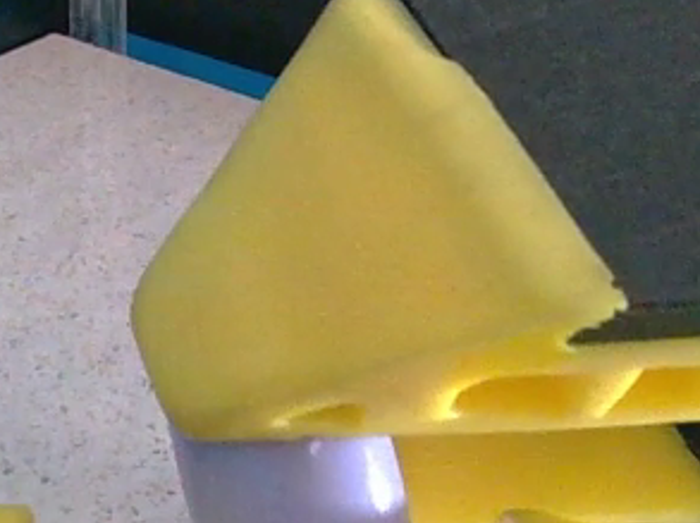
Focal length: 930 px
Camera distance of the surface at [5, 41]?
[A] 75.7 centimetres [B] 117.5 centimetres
A
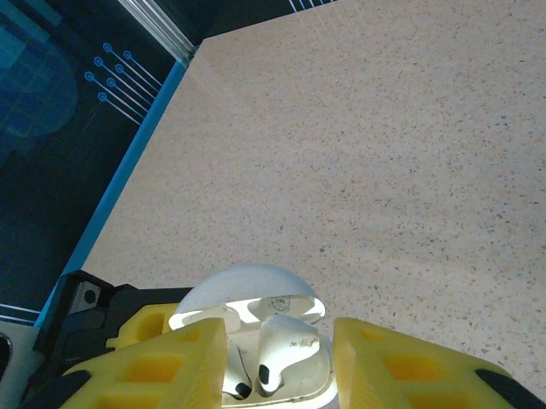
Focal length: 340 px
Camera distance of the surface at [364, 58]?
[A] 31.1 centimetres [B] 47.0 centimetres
B
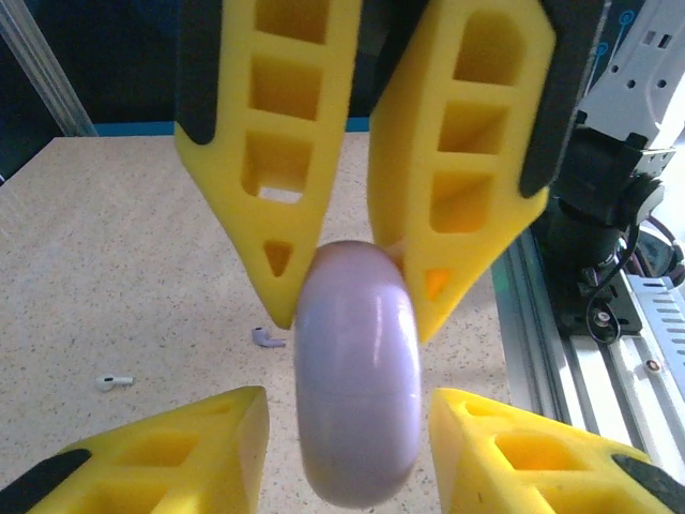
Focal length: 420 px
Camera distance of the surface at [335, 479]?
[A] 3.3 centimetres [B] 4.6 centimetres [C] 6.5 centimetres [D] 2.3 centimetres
C
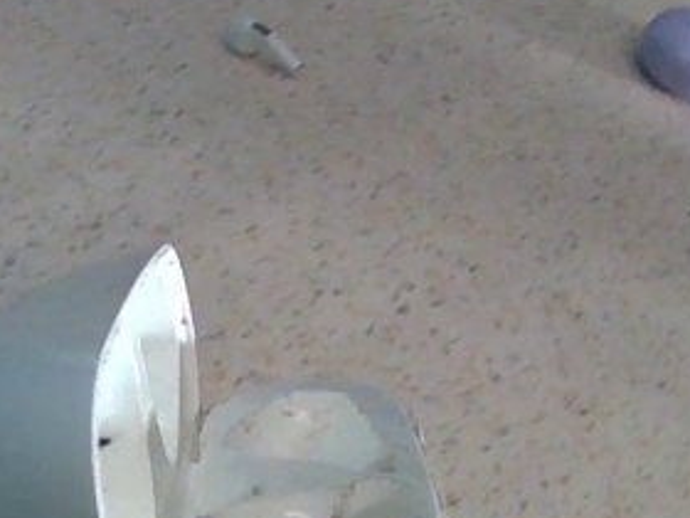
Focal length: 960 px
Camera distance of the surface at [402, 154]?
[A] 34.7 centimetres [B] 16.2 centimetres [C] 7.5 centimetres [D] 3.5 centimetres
A
